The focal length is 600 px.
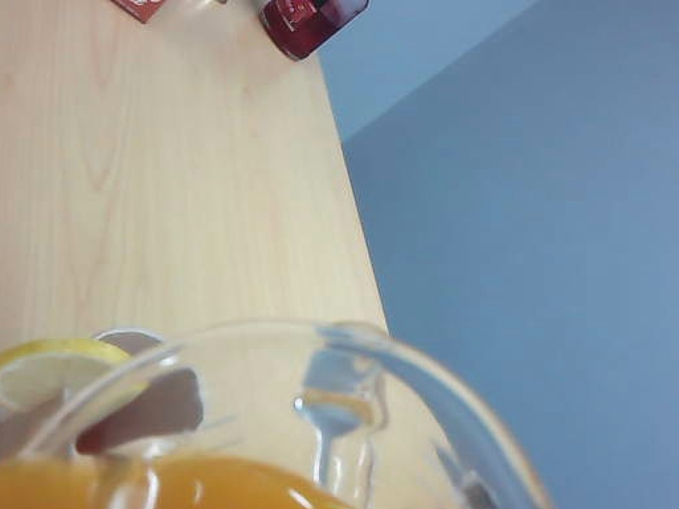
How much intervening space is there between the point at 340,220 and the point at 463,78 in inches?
61.20

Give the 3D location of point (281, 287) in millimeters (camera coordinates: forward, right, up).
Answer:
(577, -56, -32)

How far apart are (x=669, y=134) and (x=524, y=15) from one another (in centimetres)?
73.0

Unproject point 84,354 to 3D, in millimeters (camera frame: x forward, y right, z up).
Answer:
(238, -99, -39)

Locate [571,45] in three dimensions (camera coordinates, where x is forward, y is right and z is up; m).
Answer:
(1.878, 0.721, 0.650)

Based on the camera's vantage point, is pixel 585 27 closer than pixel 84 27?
No

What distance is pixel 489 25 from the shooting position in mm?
2080

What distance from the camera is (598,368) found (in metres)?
1.460

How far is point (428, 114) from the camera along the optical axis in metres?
2.178

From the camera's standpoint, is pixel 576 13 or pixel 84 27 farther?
pixel 576 13

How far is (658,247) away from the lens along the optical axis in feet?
4.833

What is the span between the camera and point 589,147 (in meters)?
1.698

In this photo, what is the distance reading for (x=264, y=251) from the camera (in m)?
0.585

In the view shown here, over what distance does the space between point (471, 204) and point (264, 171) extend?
1330 millimetres

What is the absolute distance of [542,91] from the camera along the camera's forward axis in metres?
1.885

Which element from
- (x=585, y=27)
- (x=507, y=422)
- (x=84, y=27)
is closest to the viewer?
(x=84, y=27)

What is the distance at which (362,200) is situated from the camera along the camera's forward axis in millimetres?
2237

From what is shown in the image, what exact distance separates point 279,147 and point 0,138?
13.80 inches

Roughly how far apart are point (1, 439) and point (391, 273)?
1.731 metres

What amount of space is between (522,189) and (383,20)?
72.9 cm

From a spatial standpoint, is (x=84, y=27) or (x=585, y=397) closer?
(x=84, y=27)

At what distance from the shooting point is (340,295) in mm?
659

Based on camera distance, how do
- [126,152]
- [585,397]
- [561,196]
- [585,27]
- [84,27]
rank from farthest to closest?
1. [585,27]
2. [561,196]
3. [585,397]
4. [84,27]
5. [126,152]
